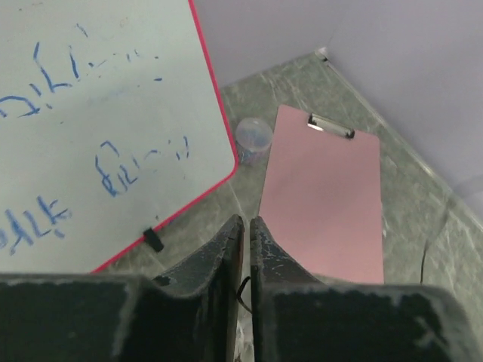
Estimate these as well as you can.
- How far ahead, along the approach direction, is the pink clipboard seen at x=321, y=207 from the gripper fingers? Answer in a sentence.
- I'd say 23.5 cm.
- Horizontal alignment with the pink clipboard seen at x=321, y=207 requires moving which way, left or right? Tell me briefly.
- Right, as far as I can tell.
